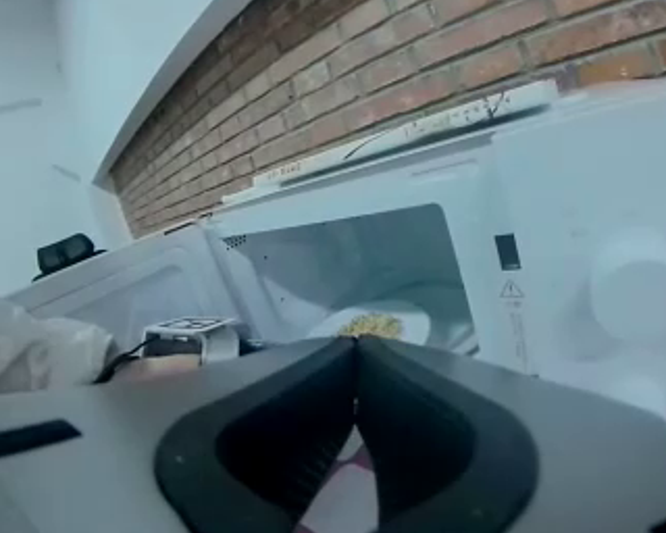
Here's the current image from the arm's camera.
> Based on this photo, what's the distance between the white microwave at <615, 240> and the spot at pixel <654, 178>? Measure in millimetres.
About 28 mm apart.
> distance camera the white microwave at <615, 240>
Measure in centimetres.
It's roughly 9.6 cm from the lens.
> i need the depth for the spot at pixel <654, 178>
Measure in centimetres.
7.8 cm or so.
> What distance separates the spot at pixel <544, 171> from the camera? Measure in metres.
0.107 m, roughly.
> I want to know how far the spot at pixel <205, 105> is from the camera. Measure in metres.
The spot at pixel <205, 105> sits about 0.899 m away.
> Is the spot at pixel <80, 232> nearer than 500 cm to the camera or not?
Yes
